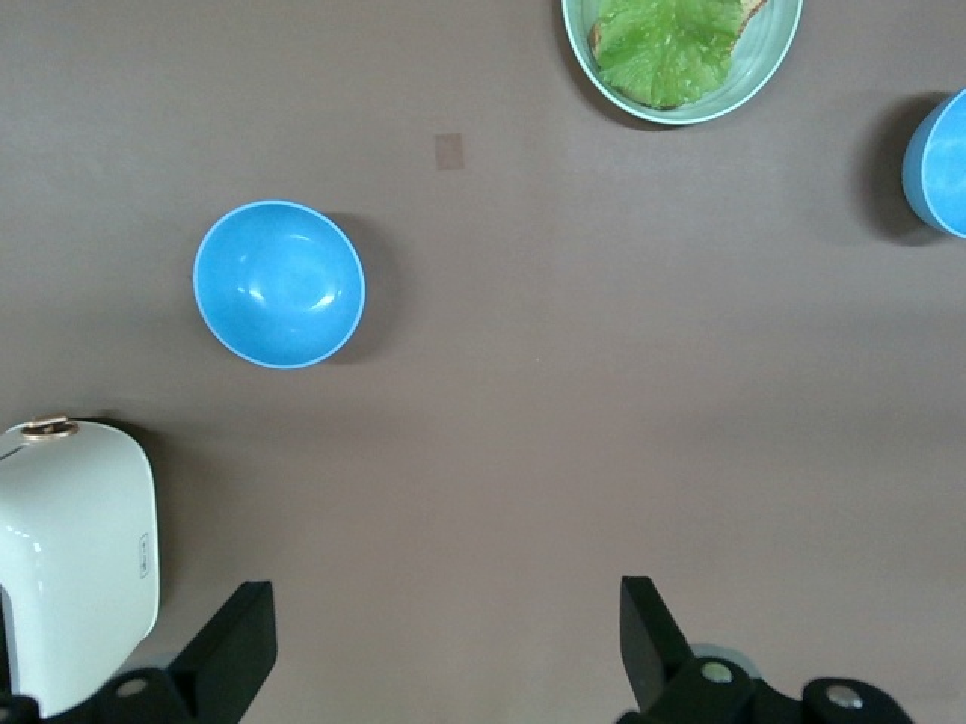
Input: So, are my fingers currently left of the blue bowl @ 279,282?
[A] Yes
[B] No
Output: B
Input: Does the white toaster appear to the left or to the right of the blue bowl @ 279,282 in the frame?
[A] left
[B] right
Output: A
Input: When the blue bowl @ 279,282 is moved to the white toaster, is the motion up or down in the image?
[A] down
[B] up
Output: A
Input: Can you tell me whether moving the gripper 21 cm forward would bring its fingertips beyond the blue bowl @ 279,282?
[A] Yes
[B] No
Output: B
